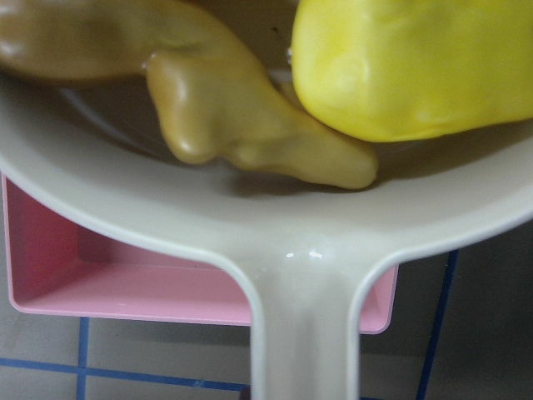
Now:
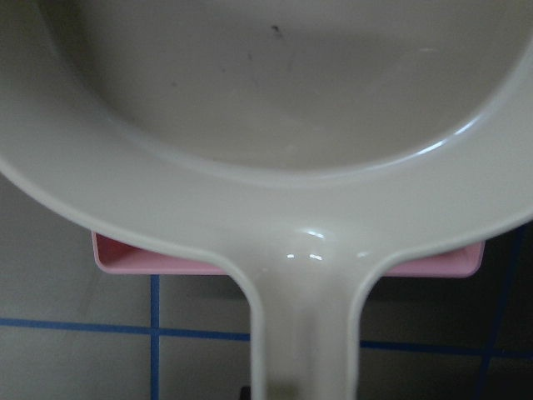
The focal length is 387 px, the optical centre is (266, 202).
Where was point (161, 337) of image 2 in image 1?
[88, 376]
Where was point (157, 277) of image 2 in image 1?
[87, 319]
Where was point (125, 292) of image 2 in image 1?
[54, 329]
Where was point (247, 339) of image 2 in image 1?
[176, 383]
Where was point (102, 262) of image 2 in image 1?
[16, 301]
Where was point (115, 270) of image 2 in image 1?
[32, 310]
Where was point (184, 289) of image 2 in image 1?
[114, 329]
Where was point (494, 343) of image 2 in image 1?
[422, 397]
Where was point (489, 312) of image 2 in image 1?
[417, 366]
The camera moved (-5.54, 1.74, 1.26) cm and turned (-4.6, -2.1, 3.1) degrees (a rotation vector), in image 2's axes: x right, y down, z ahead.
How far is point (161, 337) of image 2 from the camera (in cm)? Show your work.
In image 1: (88, 376)
Lens distortion: small
Without the rotation = (88, 376) rotated by (4.6, 2.1, -3.1) degrees = (119, 346)
Disparity in x = 119 - 161 = -42 px
Pixels from centre = 119 - 266 = -147 px
Depth = (focal length × move right - pixels from centre × move ahead) / disparity = (387 × (-5.54) - (-147) × 1.26) / (-42) = (-2143.98 - (-185.22)) / (-42) = -1958.76 / (-42) = 46.6 cm
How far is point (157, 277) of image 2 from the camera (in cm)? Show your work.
In image 1: (87, 319)
Lens distortion: small
Without the rotation = (87, 319) rotated by (4.6, 2.1, -3.1) degrees = (113, 293)
Disparity in x = 113 - 157 = -44 px
Pixels from centre = 113 - 266 = -153 px
Depth = (focal length × move right - pixels from centre × move ahead) / disparity = (387 × (-5.54) - (-153) × 1.26) / (-44) = (-2143.98 - (-192.78)) / (-44) = -1951.2 / (-44) = 44.3 cm
